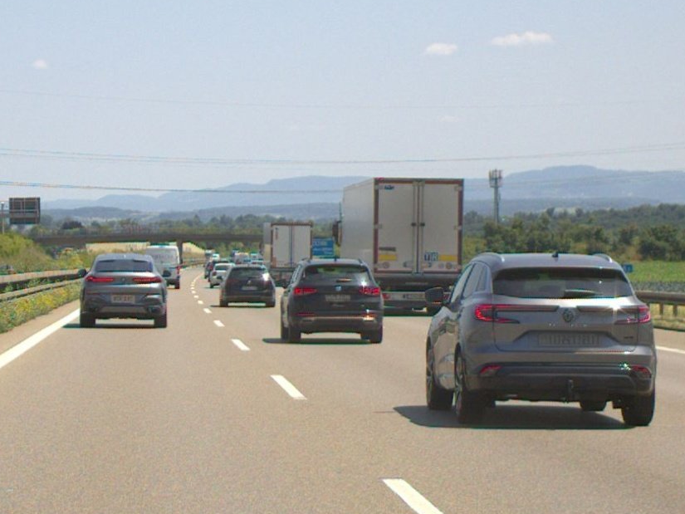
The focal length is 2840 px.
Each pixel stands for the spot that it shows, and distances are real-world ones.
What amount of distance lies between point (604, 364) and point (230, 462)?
4.95 meters

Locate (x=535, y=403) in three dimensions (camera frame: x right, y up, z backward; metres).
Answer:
(1.70, -1.28, -25.29)

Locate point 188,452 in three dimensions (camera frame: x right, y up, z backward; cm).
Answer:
(-118, -149, -2184)

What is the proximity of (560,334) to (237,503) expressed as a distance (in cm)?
779

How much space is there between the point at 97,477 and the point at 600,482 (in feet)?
11.2

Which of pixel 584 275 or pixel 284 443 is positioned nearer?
pixel 284 443

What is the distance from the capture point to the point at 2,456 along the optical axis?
21108mm

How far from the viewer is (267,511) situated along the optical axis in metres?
17.0

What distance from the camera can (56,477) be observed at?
19.2 metres

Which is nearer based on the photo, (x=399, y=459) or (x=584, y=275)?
(x=399, y=459)

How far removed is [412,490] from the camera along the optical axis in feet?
60.8

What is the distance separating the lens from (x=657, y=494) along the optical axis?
18553mm

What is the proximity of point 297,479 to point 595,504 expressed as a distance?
2.45 m

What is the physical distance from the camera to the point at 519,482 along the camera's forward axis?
19.5m

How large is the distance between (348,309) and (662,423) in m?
25.0

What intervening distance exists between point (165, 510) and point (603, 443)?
24.2ft

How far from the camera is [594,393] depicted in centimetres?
2464

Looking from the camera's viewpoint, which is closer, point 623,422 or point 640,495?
point 640,495

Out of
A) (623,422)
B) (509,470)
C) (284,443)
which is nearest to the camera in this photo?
(509,470)

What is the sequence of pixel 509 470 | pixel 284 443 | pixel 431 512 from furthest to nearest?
pixel 284 443
pixel 509 470
pixel 431 512

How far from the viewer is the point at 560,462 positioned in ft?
70.5

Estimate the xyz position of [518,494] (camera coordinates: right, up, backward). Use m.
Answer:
(1.14, -1.52, -18.43)

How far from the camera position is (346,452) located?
866 inches
